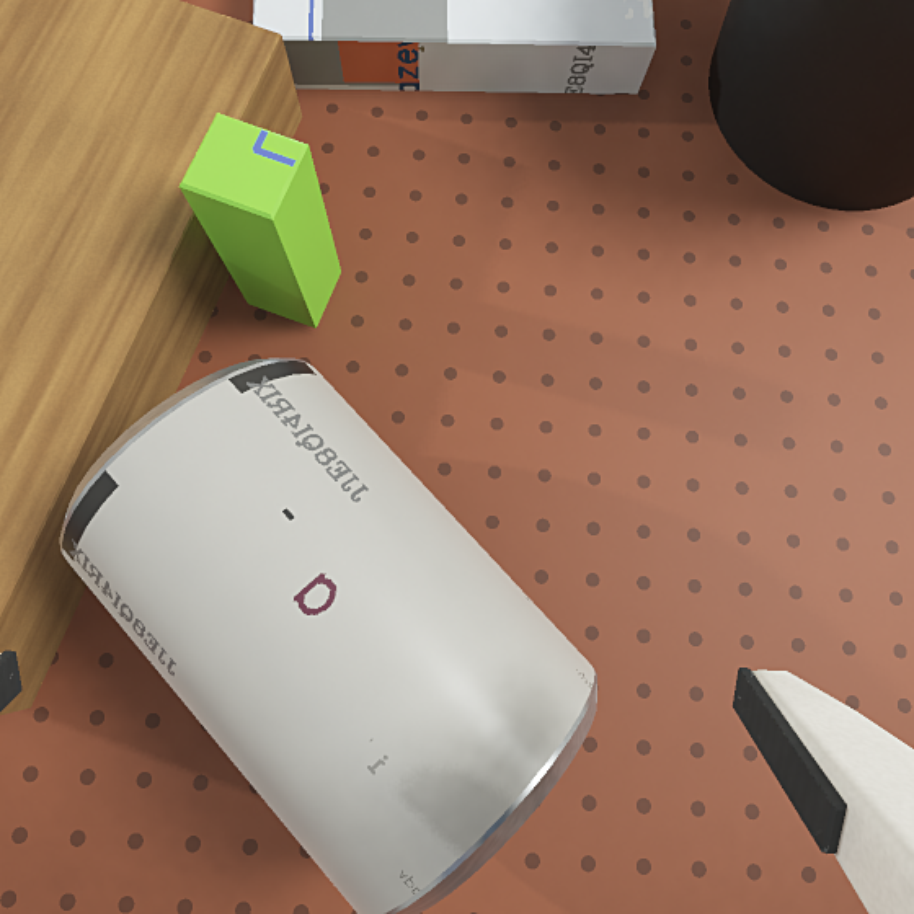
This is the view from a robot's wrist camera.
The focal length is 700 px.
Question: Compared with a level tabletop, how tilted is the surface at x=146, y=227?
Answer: about 0 degrees

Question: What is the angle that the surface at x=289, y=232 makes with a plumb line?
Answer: about 0 degrees

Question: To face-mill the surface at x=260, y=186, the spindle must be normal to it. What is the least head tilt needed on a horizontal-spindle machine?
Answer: about 90 degrees

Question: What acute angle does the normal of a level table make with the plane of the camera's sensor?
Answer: about 77 degrees

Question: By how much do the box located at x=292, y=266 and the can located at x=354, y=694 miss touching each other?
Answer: about 27 mm

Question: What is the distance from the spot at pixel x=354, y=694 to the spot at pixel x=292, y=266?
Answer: about 111 mm

